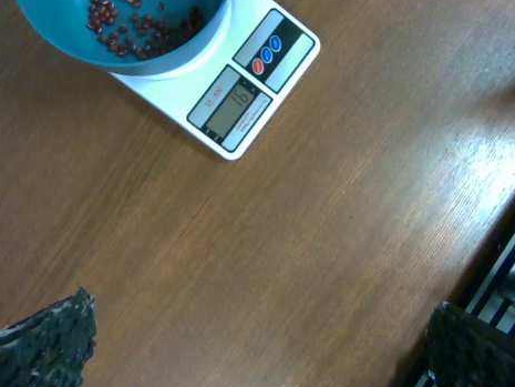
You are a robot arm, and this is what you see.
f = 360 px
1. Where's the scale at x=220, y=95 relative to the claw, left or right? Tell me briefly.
Left, no doubt.
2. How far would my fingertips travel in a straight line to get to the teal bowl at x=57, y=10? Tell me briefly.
Distance is 323 mm.
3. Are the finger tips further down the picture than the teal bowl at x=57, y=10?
Yes.
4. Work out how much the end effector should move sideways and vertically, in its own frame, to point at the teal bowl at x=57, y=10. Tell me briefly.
Move the gripper 175 mm left and 77 mm up.
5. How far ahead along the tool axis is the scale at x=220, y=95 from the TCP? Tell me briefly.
279 mm in the pointing direction.
